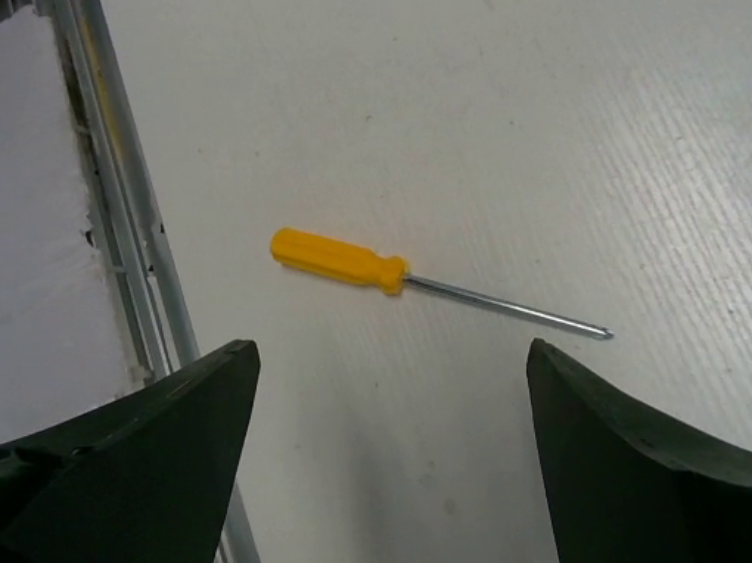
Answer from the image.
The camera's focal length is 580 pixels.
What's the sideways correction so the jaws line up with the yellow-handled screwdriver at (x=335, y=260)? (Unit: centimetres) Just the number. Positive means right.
-3.3
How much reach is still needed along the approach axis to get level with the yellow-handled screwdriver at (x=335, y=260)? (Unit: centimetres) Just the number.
10.3
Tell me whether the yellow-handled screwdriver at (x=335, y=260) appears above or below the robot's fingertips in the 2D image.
above
